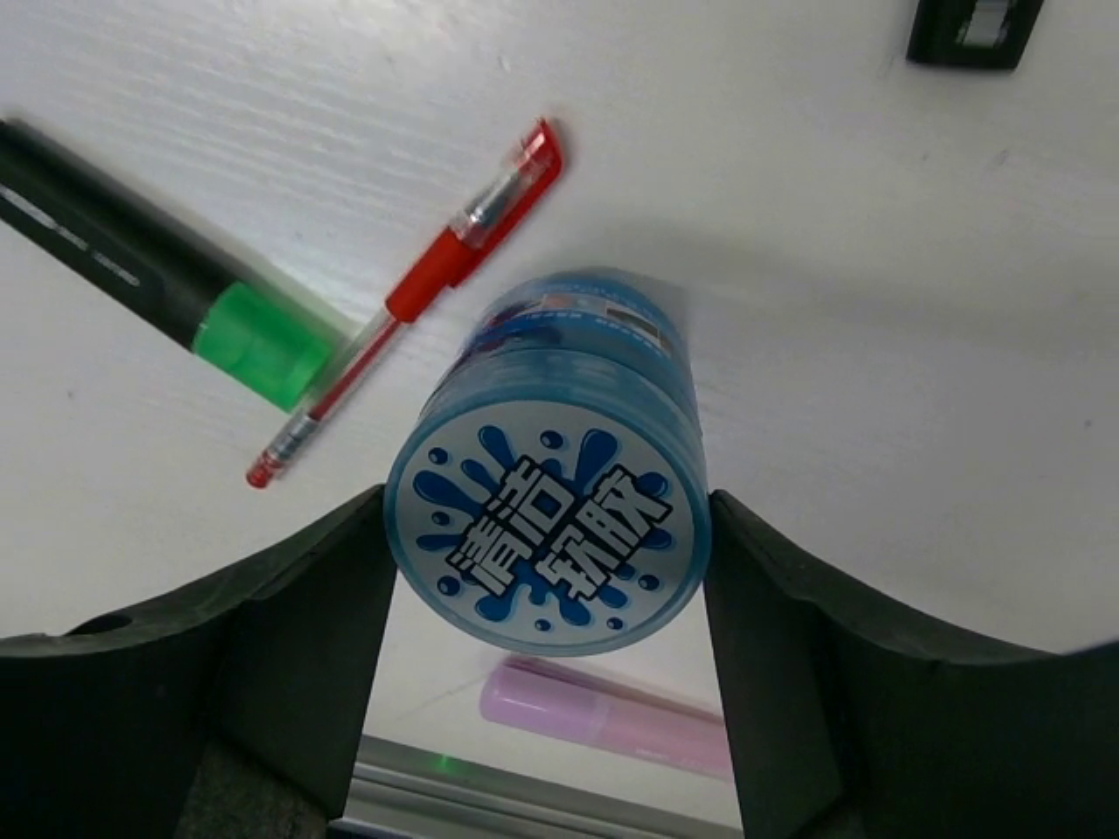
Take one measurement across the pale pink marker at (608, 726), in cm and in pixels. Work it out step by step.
Physical span ≈ 2.2 cm
Opposite edges: (604, 748), (616, 695)
Span in pixels = √((616 − 604)² + (748 − 695)²) = 54 px
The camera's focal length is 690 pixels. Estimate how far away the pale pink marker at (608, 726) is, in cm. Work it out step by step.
Depth = focal length × physical span / span in pixels = 690 × 2.2 / 54 = 28.1 cm
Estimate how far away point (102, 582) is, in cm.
26.4
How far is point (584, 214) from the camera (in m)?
0.18
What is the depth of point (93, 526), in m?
0.25
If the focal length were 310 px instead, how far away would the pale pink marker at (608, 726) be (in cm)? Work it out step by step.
Depth = focal length × physical span / span in pixels = 310 × 2.2 / 54 = 12.6 cm
